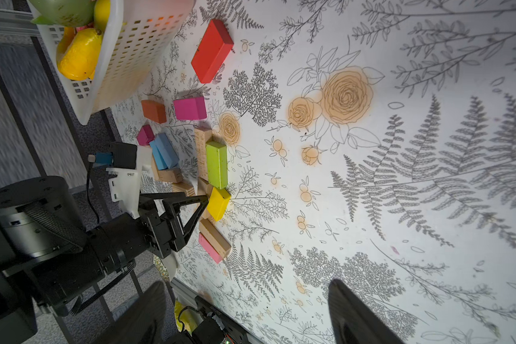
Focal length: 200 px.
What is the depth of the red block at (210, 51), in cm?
24.0
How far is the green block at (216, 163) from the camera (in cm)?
27.8
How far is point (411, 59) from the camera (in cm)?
13.4
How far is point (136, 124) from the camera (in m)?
0.48
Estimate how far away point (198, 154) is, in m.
0.32
